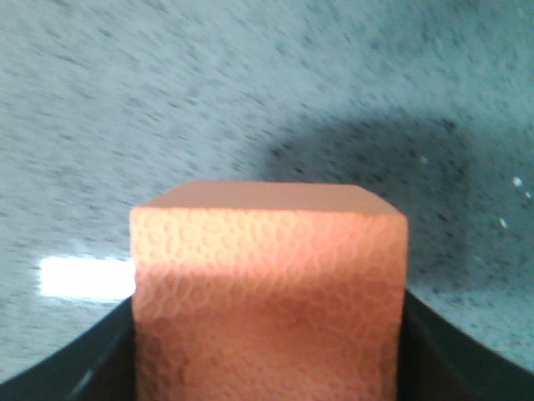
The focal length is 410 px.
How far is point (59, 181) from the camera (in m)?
0.194
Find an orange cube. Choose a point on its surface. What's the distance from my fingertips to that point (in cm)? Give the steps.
Where the fingertips would meet: at (274, 303), depth ≈ 11.7 cm
Orange cube: at (268, 298), depth ≈ 8.6 cm
Forward = object depth - fingertip depth = 8.6 - 11.7 = -3.1 cm
Right of the fingertips ≈ -0.2 cm
Down from the fingertips ≈ -1.0 cm
Straight-line distance = √(forward² + right² + down²) = √((-3.1)² + (-0.2)² + (-1.0)²) = 3.3 cm
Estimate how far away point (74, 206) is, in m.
0.195
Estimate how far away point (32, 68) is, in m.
0.192
